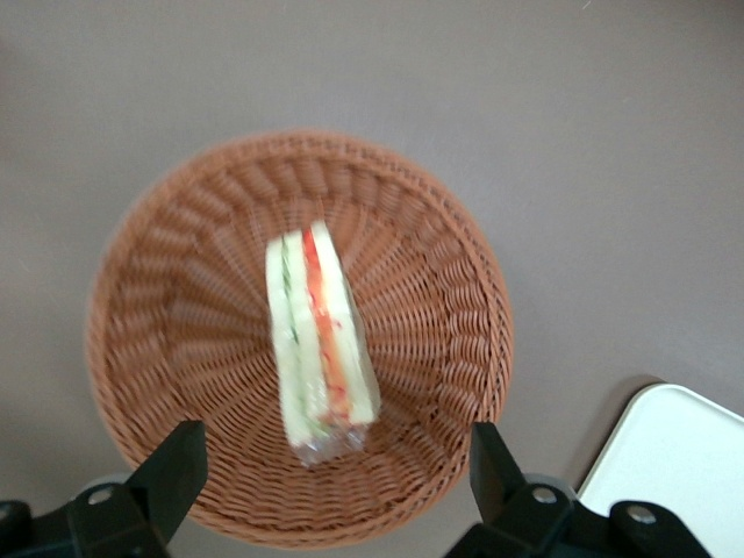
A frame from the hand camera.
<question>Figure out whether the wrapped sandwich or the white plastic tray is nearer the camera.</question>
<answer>the wrapped sandwich</answer>
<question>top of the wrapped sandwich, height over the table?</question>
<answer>approx. 11.9 cm</answer>
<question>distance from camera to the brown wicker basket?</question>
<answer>approx. 34.9 cm</answer>
